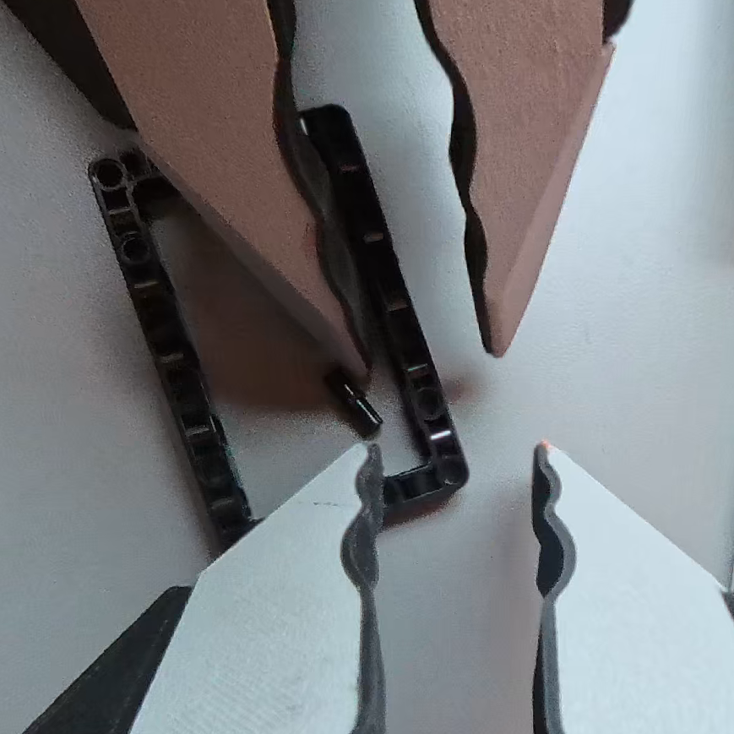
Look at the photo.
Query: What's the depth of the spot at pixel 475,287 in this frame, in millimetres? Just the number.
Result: 136
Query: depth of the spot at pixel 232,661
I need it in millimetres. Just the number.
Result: 79
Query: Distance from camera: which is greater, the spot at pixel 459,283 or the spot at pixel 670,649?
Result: spot at pixel 459,283
